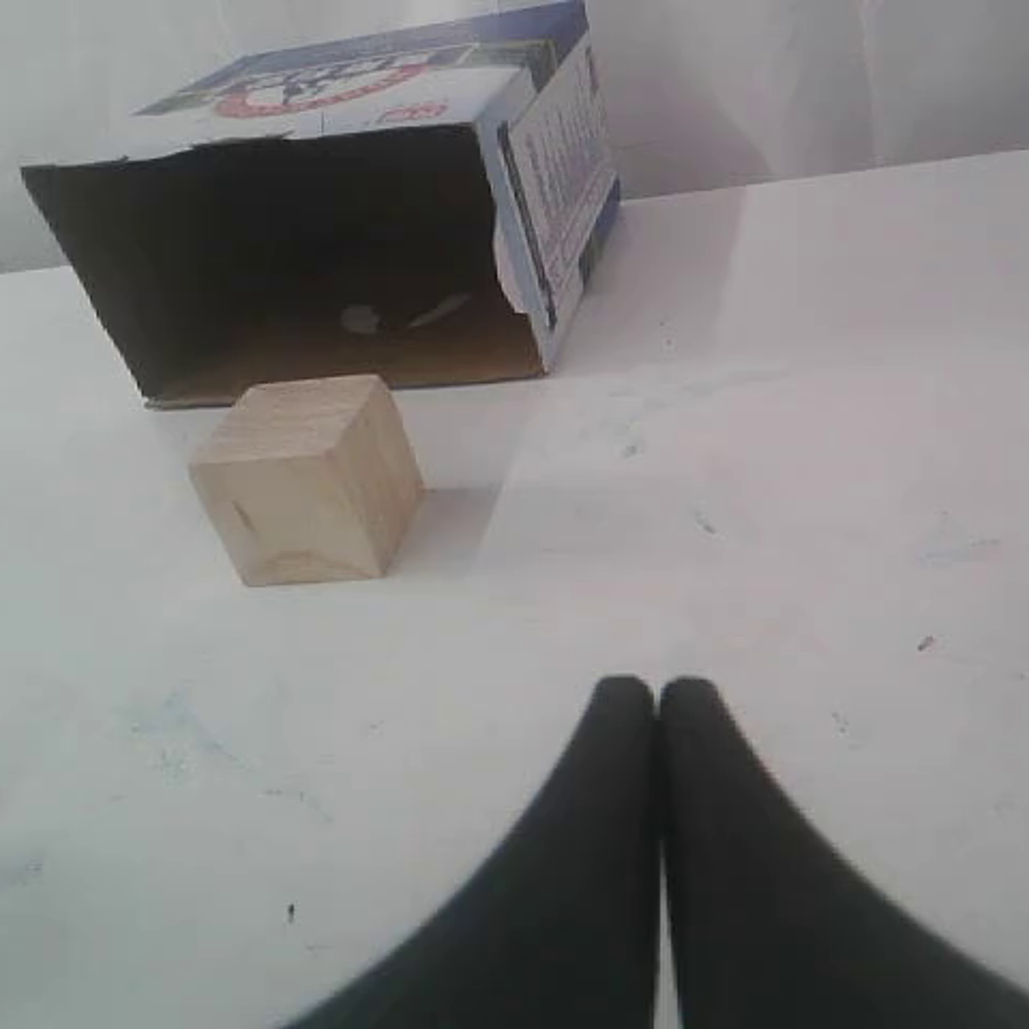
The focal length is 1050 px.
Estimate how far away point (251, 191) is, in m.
0.665
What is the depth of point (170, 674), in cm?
38.5
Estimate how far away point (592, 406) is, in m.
0.498
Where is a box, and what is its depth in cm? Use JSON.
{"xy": [356, 202], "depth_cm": 69.5}
